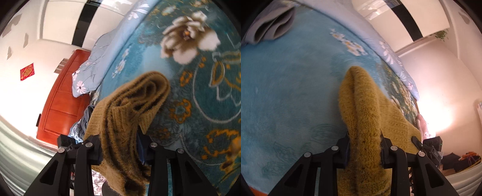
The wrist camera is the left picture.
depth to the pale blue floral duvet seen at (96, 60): 0.961 m
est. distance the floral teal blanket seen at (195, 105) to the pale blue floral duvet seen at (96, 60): 1.077 m
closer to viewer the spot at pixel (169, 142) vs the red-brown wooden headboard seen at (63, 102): the spot at pixel (169, 142)
